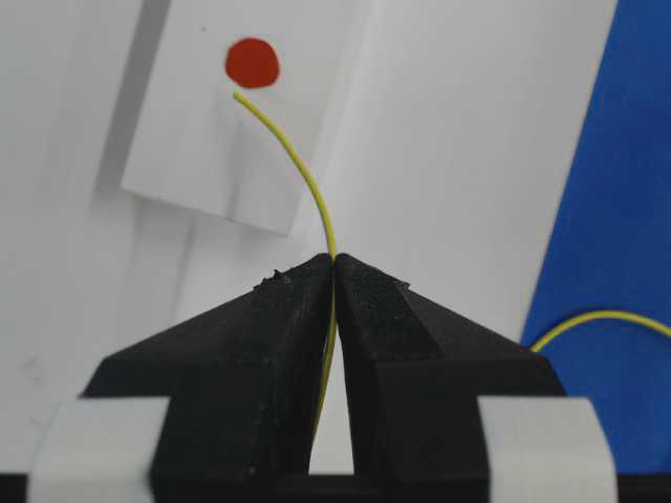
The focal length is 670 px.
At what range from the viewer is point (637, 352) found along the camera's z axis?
10.02 inches

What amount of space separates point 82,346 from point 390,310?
5.95 inches

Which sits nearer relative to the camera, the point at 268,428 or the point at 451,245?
the point at 268,428

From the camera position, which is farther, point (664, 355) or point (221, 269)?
point (664, 355)

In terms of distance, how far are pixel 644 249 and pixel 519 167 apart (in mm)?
59

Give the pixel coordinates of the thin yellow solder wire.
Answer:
[319, 200]

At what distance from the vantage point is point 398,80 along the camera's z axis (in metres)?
0.228

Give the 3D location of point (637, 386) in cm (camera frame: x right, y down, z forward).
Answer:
(12.1, 5.4, 25.6)

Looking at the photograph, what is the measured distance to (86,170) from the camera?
0.218 m

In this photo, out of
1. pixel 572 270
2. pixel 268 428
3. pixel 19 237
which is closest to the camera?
pixel 268 428

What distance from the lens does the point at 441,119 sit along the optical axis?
0.230m

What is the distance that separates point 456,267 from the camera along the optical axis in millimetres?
236

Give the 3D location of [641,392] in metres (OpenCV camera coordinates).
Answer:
(0.122, 0.056, 0.256)

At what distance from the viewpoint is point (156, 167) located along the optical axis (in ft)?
0.671

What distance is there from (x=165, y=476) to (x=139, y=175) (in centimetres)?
15.5

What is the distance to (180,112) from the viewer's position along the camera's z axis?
203 mm

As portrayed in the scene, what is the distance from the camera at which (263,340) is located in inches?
3.37

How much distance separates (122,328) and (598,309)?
0.173 metres
